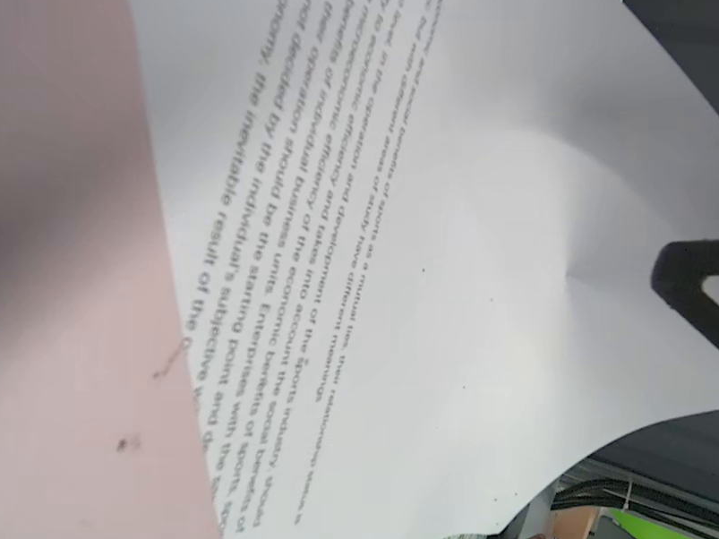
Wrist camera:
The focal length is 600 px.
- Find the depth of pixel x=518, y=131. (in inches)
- roughly 8.2 in
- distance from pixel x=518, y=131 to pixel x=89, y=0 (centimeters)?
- roughly 15.9 cm
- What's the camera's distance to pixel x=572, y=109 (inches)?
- roughly 8.3 in
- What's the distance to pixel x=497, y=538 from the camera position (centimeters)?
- roughly 40.1 cm
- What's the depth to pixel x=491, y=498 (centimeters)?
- roughly 31.0 cm
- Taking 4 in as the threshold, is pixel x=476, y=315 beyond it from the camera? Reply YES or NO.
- YES
